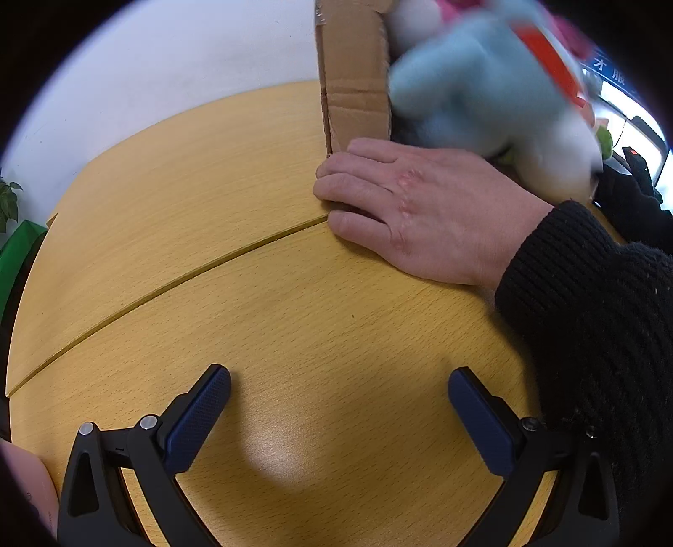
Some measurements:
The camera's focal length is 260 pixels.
Operator: Which is nearest the camera out of the spot at pixel 293,486 and the wooden table seen at 252,294? Answer in a sentence.
Robot: The spot at pixel 293,486 is nearer.
Operator: Compare the depth of the spot at pixel 354,319 and the spot at pixel 263,173; which is closer to the camera? Tell me briefly.
Robot: the spot at pixel 354,319
Operator: For my depth test, please say which of the spot at pixel 200,179 and the spot at pixel 268,350 is the farther object. Answer in a sentence.
Robot: The more distant is the spot at pixel 200,179.
